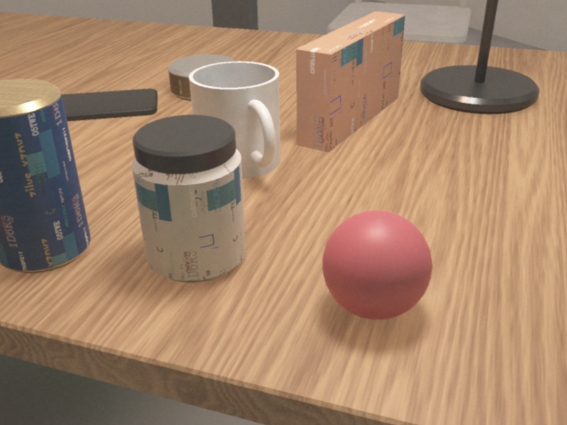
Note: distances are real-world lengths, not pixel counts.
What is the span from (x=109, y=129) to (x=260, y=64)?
0.639ft

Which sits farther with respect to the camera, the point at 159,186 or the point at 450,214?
the point at 450,214

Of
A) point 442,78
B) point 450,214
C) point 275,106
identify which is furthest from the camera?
point 442,78

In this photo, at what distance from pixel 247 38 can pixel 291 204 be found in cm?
54.2

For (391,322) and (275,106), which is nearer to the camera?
(391,322)

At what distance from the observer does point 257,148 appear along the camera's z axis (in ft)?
1.785

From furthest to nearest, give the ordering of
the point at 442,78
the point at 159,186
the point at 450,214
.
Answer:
the point at 442,78, the point at 450,214, the point at 159,186

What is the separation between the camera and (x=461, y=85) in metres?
0.713

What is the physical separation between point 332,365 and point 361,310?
36mm

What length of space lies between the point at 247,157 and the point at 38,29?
69.1 cm

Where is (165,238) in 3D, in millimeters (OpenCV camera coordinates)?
(-76, 17, 398)

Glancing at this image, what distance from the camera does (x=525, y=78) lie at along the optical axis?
73.1 cm

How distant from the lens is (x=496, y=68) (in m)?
0.767

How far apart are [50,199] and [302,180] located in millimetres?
223

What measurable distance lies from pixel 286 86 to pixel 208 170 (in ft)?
1.365

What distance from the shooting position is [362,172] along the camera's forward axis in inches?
22.10

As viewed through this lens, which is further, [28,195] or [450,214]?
[450,214]

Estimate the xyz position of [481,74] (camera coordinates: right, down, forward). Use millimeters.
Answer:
(230, -160, 710)

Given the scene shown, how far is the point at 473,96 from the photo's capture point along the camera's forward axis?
67.8 cm

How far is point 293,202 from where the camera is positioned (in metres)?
0.515

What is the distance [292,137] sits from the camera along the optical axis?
0.633 m

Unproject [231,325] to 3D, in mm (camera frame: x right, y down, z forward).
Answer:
(-33, 70, 382)

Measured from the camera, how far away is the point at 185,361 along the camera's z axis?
0.355 meters
